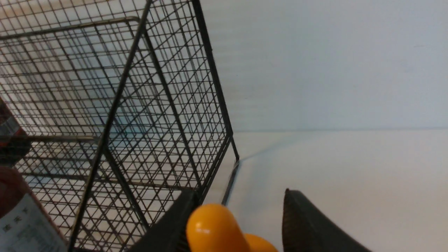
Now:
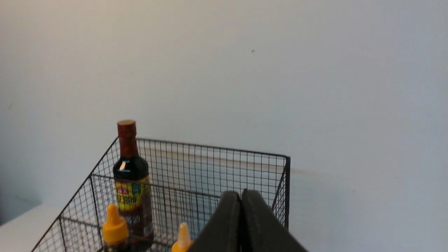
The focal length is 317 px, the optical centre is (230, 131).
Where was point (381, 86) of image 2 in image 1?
out of view
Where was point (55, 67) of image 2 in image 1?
out of view
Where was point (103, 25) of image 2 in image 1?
out of view
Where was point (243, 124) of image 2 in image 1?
out of view
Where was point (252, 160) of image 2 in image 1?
out of view
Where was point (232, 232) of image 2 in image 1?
on the gripper
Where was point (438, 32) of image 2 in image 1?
out of view
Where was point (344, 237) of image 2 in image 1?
[318, 89]
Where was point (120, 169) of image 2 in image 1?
out of view
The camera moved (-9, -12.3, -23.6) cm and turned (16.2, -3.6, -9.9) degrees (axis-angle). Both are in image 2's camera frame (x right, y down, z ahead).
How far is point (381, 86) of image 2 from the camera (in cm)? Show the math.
Same point in image 1: out of view, so can't triangulate
Estimated depth ≈ 48.8 cm
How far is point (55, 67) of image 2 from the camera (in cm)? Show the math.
Same point in image 1: out of view, so can't triangulate
Estimated depth ≈ 74.3 cm
